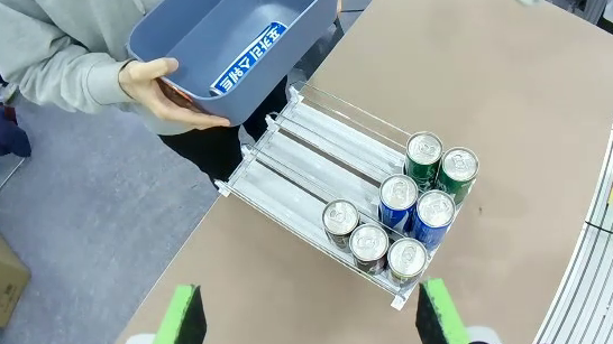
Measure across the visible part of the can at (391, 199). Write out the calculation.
True size ≈ 4.5 cm
Opposite edges: (380, 196), (412, 207)
Size in the image = √((412 - 380)² + (207 - 196)²) = 34 px
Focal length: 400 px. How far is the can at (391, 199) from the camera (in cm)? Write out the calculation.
Depth = focal length × true size / size in the image = 400 × 4.5 / 34 = 52.9 cm
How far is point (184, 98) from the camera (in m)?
0.540
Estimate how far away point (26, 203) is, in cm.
190.1
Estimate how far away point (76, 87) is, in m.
0.523
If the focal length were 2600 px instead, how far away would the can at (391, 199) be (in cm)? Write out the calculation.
Depth = focal length × true size / size in the image = 2600 × 4.5 / 34 = 344.1 cm
